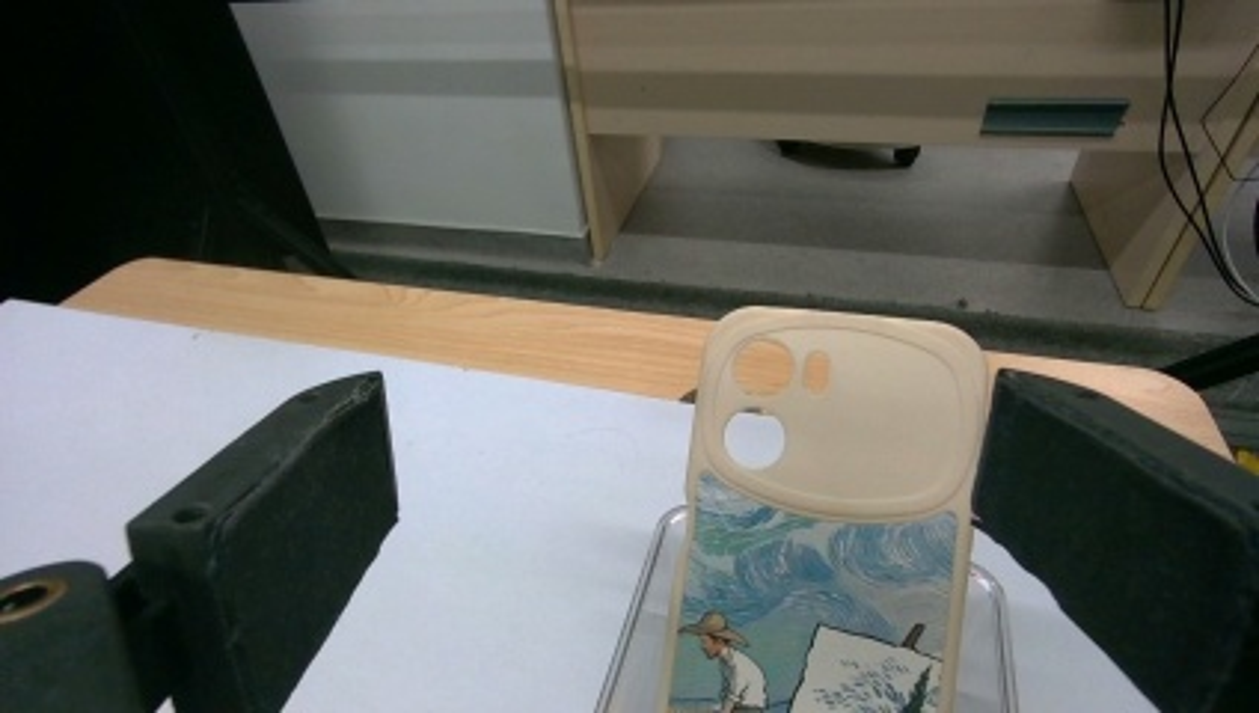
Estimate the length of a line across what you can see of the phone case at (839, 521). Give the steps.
Real size ≈ 7.8 cm
Edges: (687, 504), (970, 537)
Size in the image = √((970 − 687)² + (537 − 504)²) = 285 px
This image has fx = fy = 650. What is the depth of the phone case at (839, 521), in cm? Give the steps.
Distance from the camera = focal length × real size / size in the image = 650 × 7.8 / 285 = 17.8 cm
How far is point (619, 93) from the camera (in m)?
1.345
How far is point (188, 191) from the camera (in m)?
1.406
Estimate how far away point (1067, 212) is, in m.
1.626
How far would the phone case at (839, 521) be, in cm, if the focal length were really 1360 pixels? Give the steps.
Distance from the camera = focal length × real size / size in the image = 1360 × 7.8 / 285 = 37.2 cm
